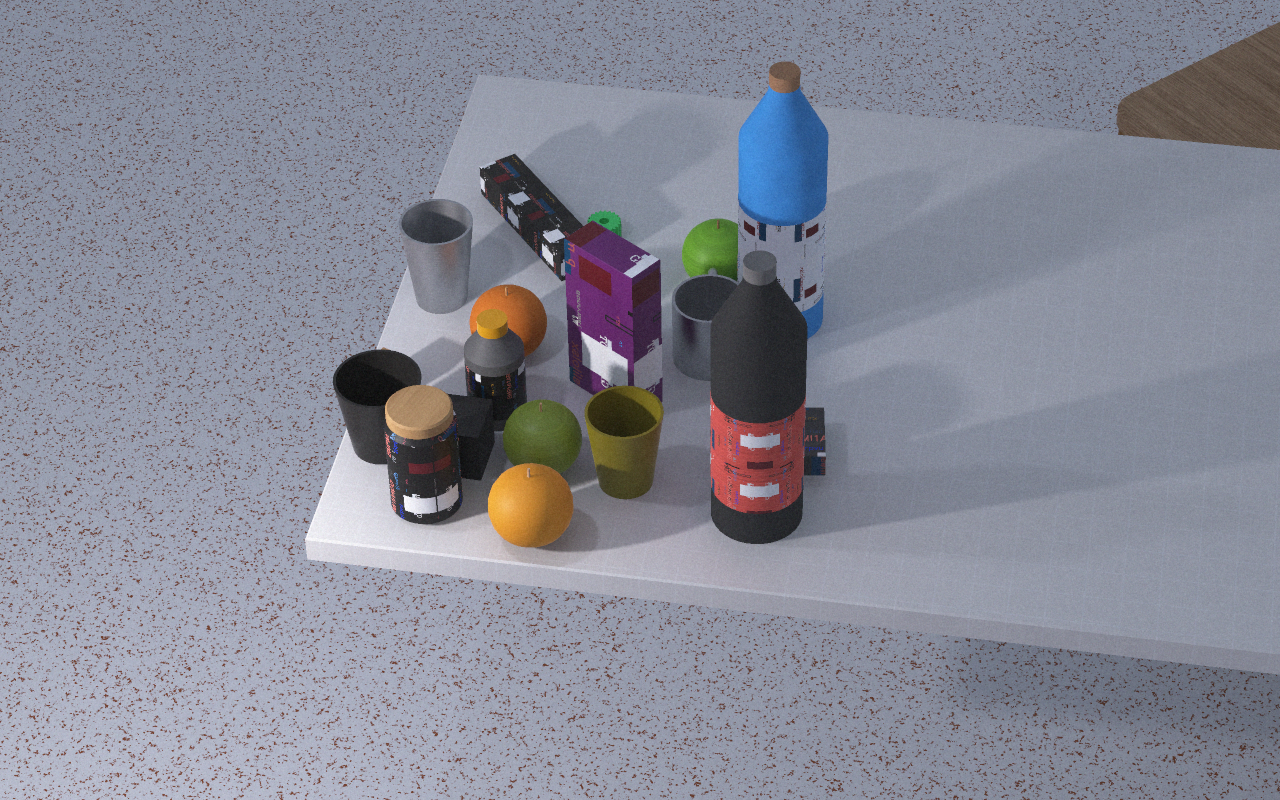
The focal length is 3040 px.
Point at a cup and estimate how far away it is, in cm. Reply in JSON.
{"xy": [624, 439], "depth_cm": 286.4}
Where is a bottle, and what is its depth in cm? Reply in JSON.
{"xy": [785, 190], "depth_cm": 296.4}
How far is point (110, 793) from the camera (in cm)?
349.0
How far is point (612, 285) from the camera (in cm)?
291.9
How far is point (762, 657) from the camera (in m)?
3.631
